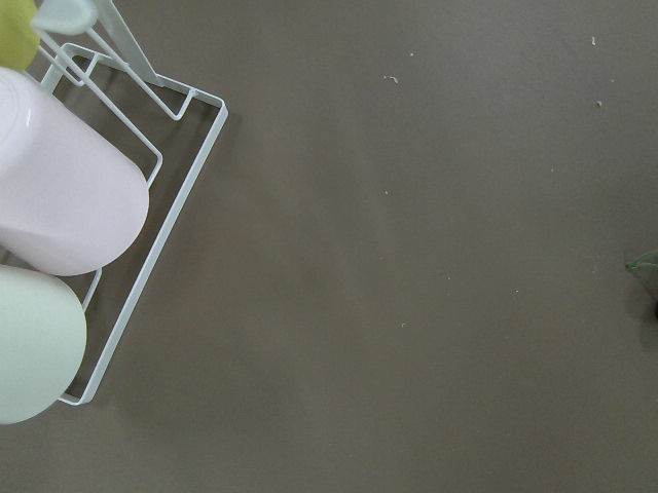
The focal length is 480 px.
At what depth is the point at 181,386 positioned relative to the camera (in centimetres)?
31.3

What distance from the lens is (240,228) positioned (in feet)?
1.106

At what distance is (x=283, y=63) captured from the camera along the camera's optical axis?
36.6 centimetres

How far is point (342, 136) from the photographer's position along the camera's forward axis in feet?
1.164

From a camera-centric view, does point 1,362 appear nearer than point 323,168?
Yes

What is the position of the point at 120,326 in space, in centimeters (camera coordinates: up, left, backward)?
(-5.1, 13.8, -31.6)

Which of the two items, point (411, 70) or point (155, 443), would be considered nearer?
point (155, 443)

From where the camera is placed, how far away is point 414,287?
1.089 ft

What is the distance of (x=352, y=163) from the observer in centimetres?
35.0

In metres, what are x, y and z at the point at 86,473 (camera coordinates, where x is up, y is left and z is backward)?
(-0.142, 0.153, -0.300)

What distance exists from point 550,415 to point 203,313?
0.792ft

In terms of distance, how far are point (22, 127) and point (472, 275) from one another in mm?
274

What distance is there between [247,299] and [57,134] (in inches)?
6.51

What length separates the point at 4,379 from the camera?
0.655 ft

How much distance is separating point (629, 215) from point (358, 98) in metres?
0.217

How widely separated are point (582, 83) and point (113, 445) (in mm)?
424

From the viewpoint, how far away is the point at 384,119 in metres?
0.358

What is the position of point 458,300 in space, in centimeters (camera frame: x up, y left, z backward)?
(-3.5, -8.9, -33.1)

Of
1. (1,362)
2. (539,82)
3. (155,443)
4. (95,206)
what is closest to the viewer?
(1,362)

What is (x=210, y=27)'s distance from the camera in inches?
14.59

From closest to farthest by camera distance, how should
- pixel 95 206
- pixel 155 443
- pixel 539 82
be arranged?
pixel 95 206, pixel 155 443, pixel 539 82

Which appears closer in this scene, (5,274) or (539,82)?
(5,274)

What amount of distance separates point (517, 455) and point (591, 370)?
0.253 ft
